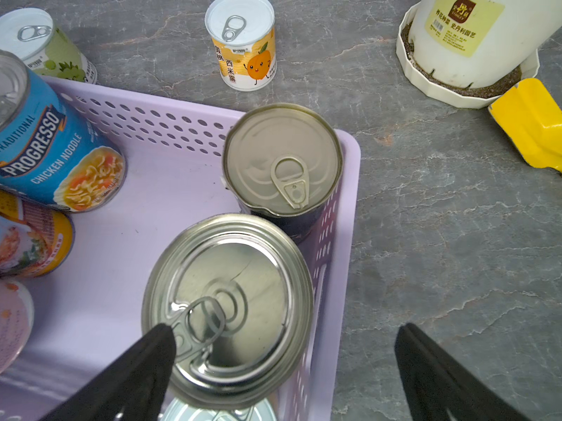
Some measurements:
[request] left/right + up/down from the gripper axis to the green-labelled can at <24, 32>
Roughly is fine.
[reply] Left 279 mm / up 128 mm.
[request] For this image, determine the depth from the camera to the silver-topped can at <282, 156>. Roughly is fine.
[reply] Approx. 145 mm.
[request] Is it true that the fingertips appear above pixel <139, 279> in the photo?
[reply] No.
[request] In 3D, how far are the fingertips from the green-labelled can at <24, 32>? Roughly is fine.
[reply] Approx. 388 mm.
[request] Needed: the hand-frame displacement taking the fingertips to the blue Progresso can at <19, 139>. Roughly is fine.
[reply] Left 185 mm / up 52 mm / forward 102 mm.
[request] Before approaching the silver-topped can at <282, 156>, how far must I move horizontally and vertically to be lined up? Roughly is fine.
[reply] Left 1 mm / up 48 mm.
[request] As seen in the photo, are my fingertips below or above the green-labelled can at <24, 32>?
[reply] Below.
